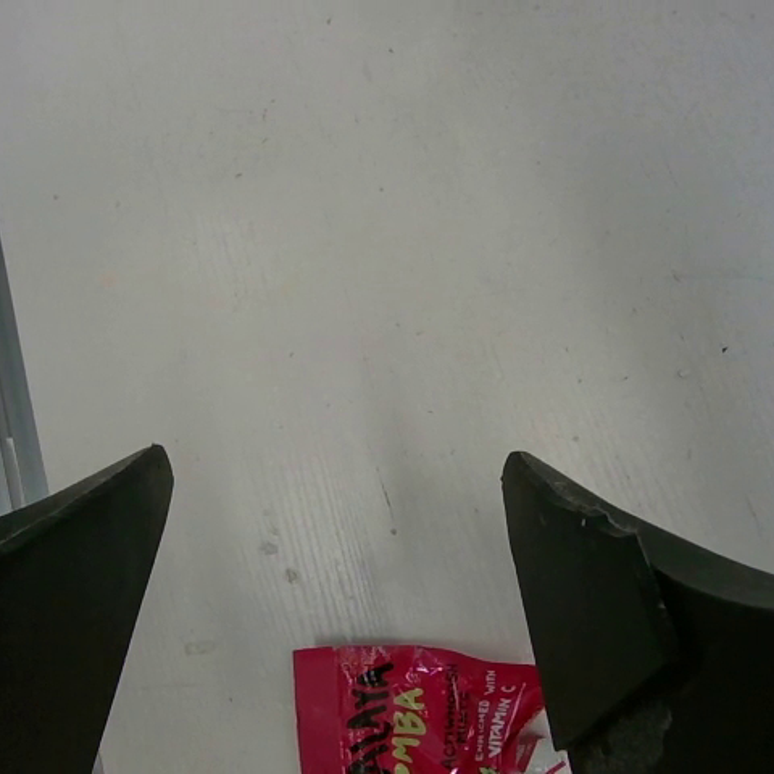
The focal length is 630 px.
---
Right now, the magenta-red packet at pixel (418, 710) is 138 millimeters from the gripper tips.
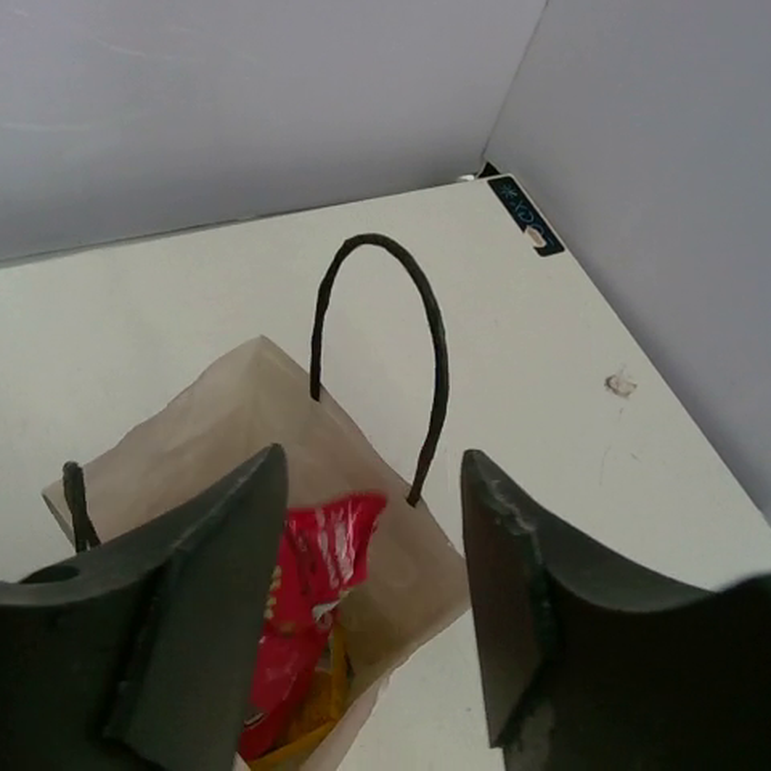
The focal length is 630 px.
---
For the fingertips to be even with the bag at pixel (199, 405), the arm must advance 71 millimeters.
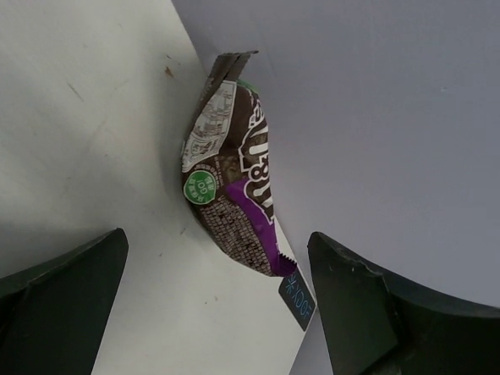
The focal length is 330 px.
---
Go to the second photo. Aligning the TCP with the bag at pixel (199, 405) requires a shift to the left.
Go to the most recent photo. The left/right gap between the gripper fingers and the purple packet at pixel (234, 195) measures 9 millimeters to the right.
